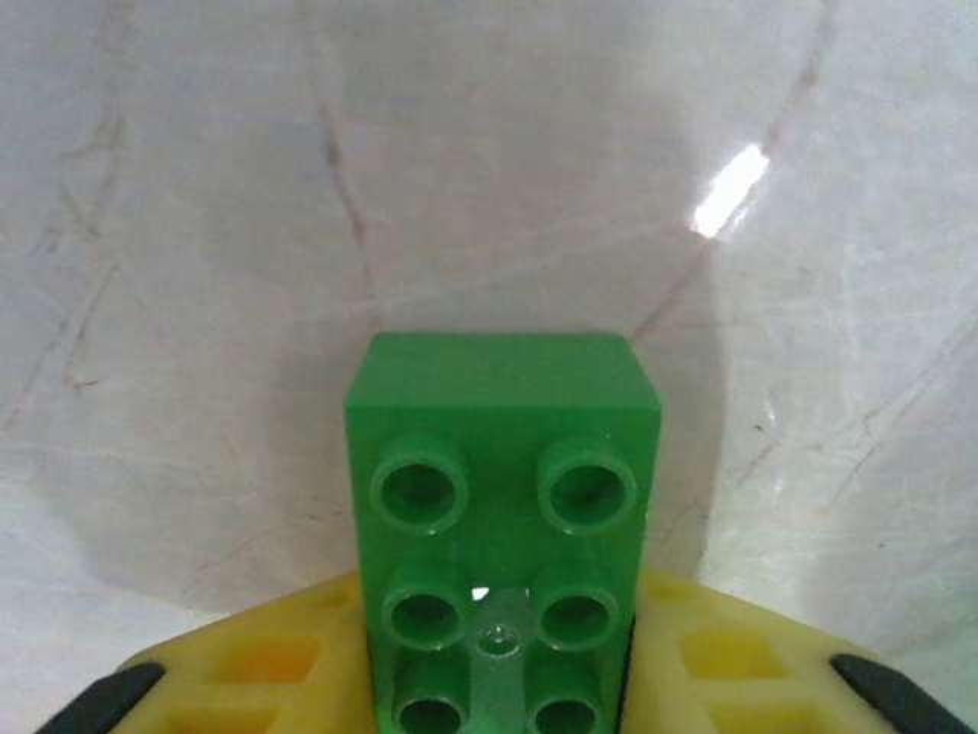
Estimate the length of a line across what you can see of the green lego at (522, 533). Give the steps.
True size ≈ 3.1 cm
Opposite edges: (358, 533), (642, 533)
Size in the image = 642 - 358 = 284 px
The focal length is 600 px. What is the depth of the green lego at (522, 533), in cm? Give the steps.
Depth = focal length × true size / size in the image = 600 × 3.1 / 284 = 6.5 cm
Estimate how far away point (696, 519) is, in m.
0.088
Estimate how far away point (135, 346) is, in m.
0.075
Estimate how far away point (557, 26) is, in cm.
6.2
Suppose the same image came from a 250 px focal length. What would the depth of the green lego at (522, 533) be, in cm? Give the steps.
Depth = focal length × true size / size in the image = 250 × 3.1 / 284 = 2.7 cm
